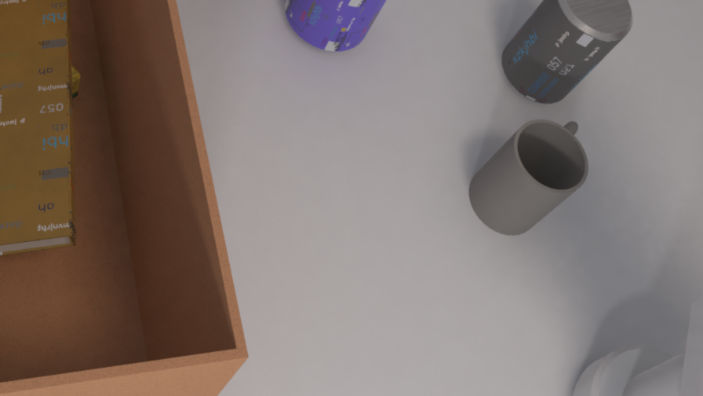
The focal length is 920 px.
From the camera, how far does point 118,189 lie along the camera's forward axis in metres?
0.68

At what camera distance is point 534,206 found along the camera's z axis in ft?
2.42

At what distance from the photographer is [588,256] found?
804mm

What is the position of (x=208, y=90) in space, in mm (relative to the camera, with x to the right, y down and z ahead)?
(-116, -87, 749)

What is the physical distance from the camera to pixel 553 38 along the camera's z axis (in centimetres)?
79.5

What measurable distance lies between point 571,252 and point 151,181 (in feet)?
1.28

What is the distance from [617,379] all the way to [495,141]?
0.23m

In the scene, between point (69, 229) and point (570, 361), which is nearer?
point (69, 229)

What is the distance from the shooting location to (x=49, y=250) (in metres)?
0.64

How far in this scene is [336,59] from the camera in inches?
31.80

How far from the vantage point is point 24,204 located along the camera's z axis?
0.57 m

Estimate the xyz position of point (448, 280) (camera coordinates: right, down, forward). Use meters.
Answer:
(0.078, 0.066, 0.746)

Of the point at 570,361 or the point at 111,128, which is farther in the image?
the point at 570,361

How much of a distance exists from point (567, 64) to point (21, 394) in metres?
0.56

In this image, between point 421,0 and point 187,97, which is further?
point 421,0

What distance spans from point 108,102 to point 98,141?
0.03 m

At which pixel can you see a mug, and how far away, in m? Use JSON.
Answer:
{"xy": [515, 190], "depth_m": 0.733}

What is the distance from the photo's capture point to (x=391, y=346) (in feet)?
2.30

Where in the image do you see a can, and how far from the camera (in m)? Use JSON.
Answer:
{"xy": [563, 45], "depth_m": 0.793}
